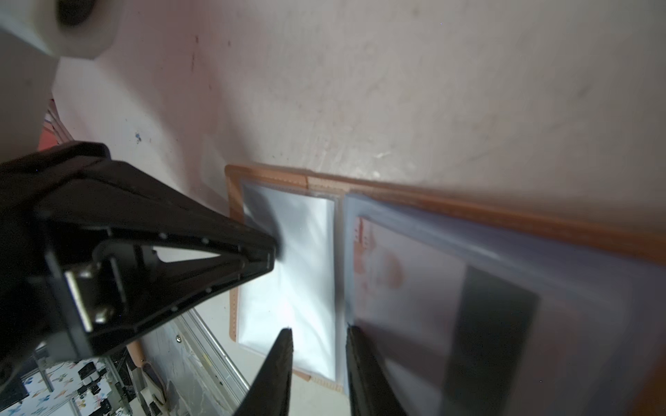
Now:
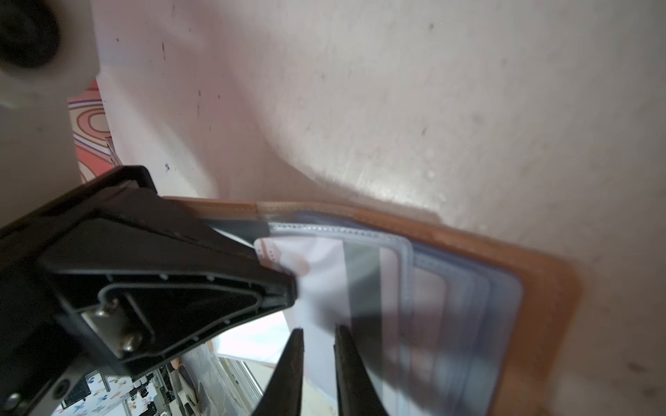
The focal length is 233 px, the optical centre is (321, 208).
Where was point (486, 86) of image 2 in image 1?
out of view
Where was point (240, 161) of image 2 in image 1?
[257, 131]
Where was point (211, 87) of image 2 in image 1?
[218, 30]
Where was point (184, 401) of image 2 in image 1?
[149, 400]
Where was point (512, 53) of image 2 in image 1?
out of view
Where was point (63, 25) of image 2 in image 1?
moved
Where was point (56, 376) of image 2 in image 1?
moved
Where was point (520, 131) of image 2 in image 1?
out of view
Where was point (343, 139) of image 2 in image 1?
[439, 103]
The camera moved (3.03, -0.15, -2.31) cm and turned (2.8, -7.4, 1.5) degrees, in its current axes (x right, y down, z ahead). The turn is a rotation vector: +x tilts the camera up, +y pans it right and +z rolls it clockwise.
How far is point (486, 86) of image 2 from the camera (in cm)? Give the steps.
In image 1: out of view, so can't triangulate
Depth by eye ≈ 5.2 cm
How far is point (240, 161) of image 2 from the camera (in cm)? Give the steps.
In image 1: (257, 131)
Lens distortion: small
Without the rotation = (257, 131) rotated by (-2.8, 7.4, -1.5) degrees = (287, 147)
Disparity in x = 287 - 240 = 47 px
Pixels from centre = 287 - 321 = -34 px
Depth = (focal length × move right - pixels from centre × move ahead) / disparity = (233 × 3.03 - (-34) × (-2.31)) / 47 = (705.99 - 78.54) / 47 = 627.45 / 47 = 13.4 cm
